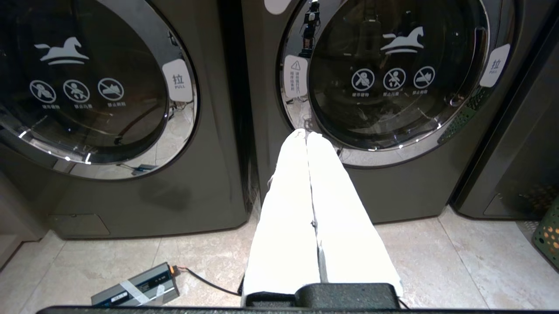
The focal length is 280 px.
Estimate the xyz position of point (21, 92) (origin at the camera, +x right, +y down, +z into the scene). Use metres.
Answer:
(-0.577, -0.150, 0.631)

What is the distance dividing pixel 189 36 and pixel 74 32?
0.226 m

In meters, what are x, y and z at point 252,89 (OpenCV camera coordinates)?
(-0.065, -0.169, 0.680)

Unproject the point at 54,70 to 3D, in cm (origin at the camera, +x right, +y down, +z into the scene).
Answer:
(-48.5, -19.2, 60.9)

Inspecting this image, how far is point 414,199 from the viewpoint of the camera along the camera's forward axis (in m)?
0.932

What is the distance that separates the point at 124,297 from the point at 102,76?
58.4cm

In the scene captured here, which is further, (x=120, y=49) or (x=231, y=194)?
(x=231, y=194)

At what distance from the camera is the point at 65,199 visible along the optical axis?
0.841 metres

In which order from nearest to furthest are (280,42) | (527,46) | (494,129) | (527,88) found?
1. (280,42)
2. (527,46)
3. (527,88)
4. (494,129)

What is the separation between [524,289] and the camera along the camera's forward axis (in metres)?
0.823

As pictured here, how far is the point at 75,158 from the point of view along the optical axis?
73.0 centimetres

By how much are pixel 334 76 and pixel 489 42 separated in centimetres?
34.7

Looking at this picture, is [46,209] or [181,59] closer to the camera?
[181,59]

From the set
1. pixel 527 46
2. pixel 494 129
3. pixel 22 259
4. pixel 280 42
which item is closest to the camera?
pixel 280 42

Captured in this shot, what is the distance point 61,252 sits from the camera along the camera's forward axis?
0.954m

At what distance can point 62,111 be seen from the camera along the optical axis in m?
0.665

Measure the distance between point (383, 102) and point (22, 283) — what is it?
1.193 meters

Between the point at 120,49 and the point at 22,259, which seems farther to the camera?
the point at 22,259

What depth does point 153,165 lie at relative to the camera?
2.526 ft

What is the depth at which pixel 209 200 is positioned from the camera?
893mm

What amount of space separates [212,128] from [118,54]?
0.257 m

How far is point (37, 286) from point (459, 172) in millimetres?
1349

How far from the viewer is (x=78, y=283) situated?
0.872 metres
